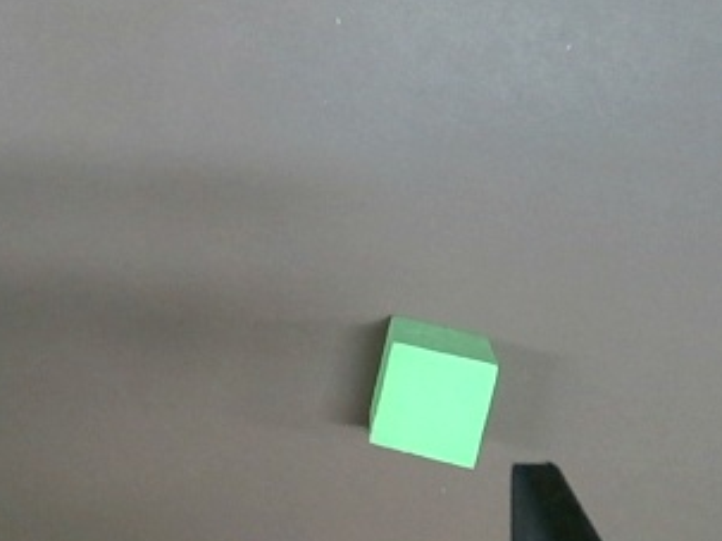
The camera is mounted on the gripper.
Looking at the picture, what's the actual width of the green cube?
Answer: I'd say 6.4 centimeters.
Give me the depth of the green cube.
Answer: I'd say 50.7 centimeters.
